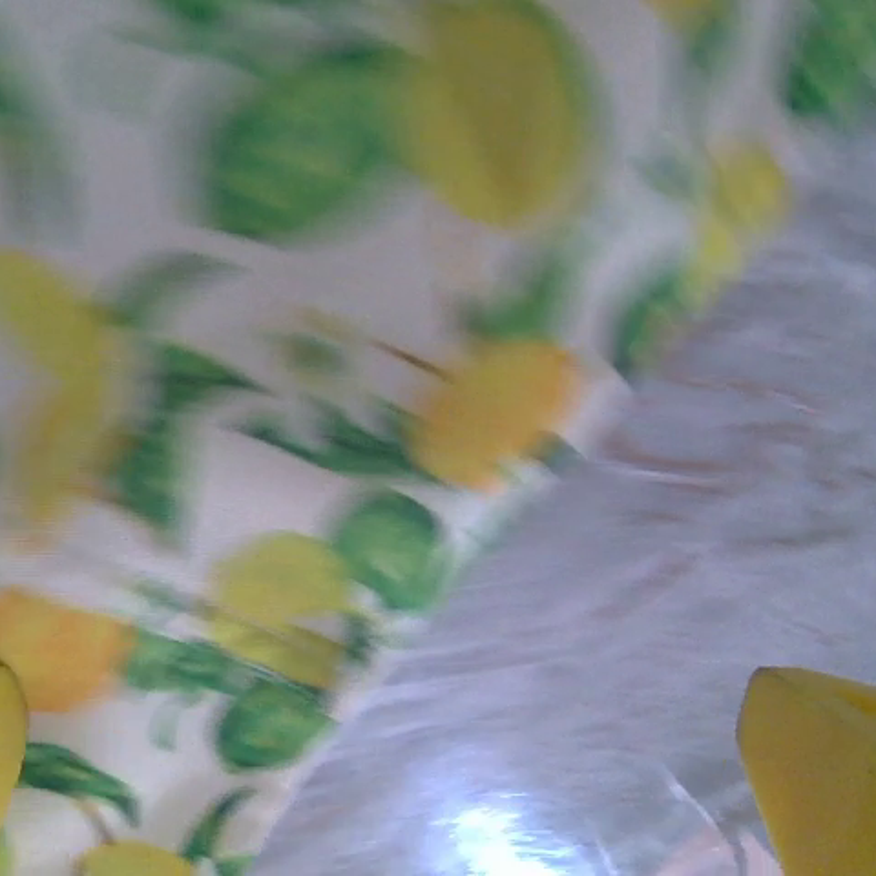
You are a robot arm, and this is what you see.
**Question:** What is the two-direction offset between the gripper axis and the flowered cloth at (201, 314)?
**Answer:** left by 2 centimetres / up by 5 centimetres

